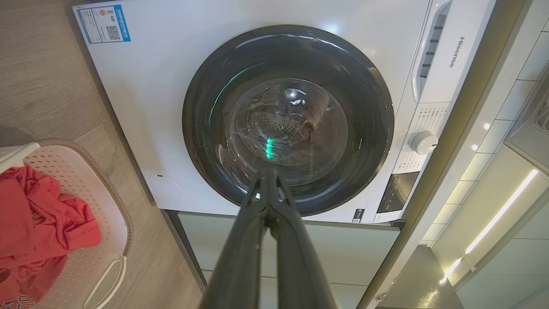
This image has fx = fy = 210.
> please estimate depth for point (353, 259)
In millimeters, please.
The camera is 791 millimeters from point (353, 259).
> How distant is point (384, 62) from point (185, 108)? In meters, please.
I'd say 0.423 meters.
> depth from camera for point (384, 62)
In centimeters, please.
It's about 39.5 centimeters away.
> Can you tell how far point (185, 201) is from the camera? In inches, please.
I'd estimate 27.4 inches.
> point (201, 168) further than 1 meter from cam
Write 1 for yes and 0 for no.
0
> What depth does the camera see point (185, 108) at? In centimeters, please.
That's 46.8 centimeters.
